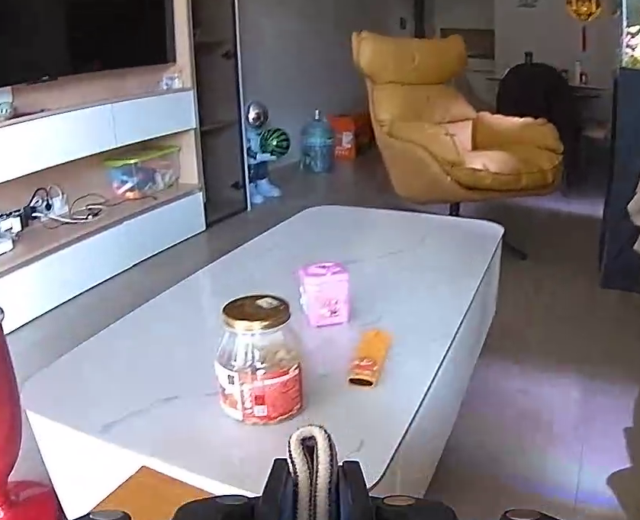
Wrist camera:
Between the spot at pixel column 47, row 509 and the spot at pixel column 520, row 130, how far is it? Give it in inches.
Around 87.6 inches.

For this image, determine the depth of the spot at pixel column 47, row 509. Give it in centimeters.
Maybe 100.6 centimeters.

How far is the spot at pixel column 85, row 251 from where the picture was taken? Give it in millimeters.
Roughly 2224 millimeters from the viewpoint.

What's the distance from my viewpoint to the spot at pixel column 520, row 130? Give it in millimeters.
About 2322 millimeters from the camera.

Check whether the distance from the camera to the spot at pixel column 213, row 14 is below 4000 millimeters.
Yes

